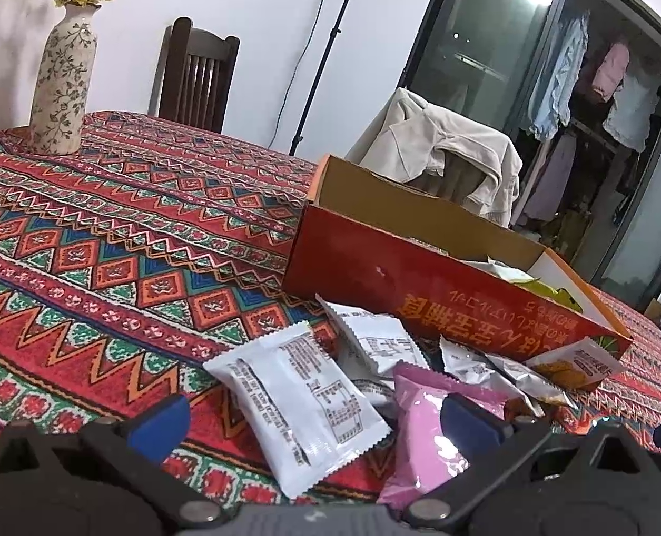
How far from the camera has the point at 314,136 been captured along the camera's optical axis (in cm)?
186.1

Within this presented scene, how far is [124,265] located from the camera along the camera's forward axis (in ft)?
0.810

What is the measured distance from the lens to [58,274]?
0.212m

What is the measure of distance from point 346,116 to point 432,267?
1.750m

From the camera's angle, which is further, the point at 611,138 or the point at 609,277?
the point at 611,138

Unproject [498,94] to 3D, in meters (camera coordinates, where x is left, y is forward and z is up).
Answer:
(-0.945, 1.925, 0.989)

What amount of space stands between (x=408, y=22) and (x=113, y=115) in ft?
5.359

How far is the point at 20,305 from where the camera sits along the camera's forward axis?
17.4 centimetres

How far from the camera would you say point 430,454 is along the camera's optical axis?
163mm

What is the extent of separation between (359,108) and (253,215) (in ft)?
5.402

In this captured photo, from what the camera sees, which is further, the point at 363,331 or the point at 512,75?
the point at 512,75

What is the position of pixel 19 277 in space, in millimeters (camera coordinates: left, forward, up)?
(197, 194, -1)

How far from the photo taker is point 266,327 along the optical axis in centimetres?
24.4

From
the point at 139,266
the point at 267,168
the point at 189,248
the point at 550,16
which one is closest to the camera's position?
the point at 139,266

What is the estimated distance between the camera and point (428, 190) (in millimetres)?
1279

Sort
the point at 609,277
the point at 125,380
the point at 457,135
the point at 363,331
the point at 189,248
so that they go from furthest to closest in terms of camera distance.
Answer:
the point at 609,277 > the point at 457,135 > the point at 189,248 > the point at 363,331 > the point at 125,380

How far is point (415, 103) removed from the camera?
1172 mm

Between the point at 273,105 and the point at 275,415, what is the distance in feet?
5.587

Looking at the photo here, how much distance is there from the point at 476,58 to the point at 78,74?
2.073 m

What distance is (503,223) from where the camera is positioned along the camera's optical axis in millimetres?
1264

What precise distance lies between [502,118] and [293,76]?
1144mm

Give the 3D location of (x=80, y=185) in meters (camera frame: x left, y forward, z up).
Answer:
(0.250, 0.335, 0.089)

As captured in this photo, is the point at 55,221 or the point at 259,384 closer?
the point at 259,384
